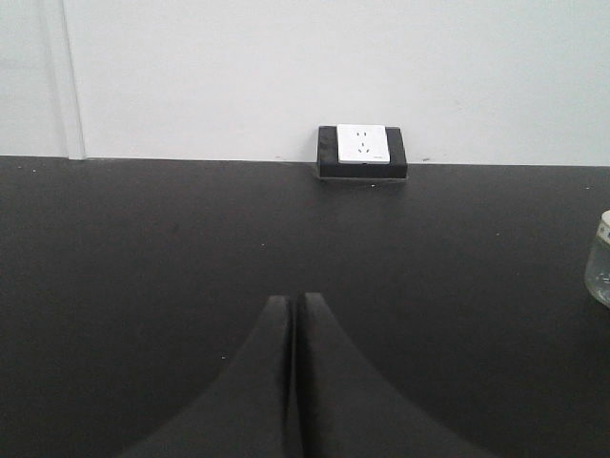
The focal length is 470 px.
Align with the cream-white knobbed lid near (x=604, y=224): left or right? right
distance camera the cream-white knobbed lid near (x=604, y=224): 42.9 cm
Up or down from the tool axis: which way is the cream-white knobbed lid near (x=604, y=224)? down
